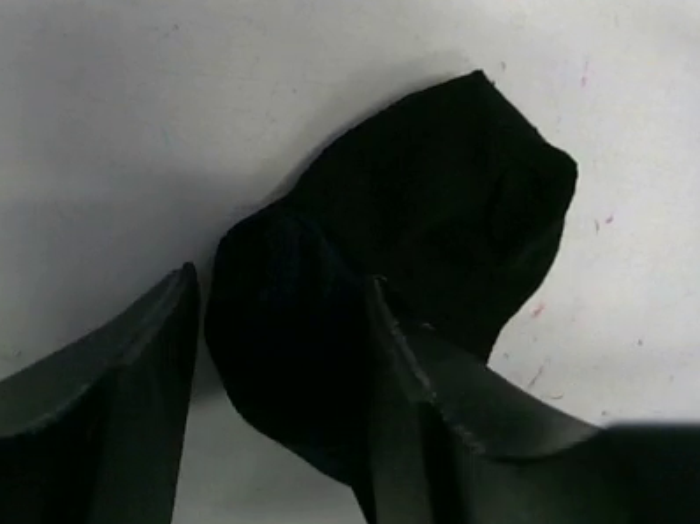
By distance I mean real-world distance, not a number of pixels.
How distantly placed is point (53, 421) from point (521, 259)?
0.152 m

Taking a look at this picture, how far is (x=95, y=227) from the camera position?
0.450ft

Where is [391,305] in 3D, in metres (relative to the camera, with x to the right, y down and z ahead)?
(0.007, 0.007, 0.123)

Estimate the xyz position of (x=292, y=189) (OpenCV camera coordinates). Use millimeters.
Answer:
(-14, -17, 161)

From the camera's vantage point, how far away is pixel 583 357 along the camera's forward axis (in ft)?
0.862

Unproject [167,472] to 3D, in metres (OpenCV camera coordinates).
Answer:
(-0.030, 0.034, 0.114)

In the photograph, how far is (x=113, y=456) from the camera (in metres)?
0.080

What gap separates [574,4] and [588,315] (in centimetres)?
11.2

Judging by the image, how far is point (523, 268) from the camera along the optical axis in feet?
0.668

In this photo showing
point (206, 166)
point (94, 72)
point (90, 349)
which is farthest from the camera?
point (206, 166)

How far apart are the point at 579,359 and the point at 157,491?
19.3cm

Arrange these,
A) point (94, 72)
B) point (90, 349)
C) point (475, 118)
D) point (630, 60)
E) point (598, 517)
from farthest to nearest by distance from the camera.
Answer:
point (630, 60), point (475, 118), point (94, 72), point (90, 349), point (598, 517)

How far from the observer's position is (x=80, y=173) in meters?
0.132

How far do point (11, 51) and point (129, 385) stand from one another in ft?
0.225

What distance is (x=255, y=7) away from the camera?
141 millimetres

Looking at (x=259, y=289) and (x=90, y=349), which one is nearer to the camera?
(x=90, y=349)

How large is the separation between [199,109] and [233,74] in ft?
0.035

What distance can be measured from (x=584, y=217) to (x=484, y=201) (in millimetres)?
65

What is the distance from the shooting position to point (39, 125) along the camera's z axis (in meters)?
0.124

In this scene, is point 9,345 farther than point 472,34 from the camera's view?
No

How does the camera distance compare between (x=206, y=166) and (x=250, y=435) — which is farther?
(x=250, y=435)

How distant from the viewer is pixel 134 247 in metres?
0.144

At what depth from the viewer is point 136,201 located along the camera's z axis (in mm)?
140
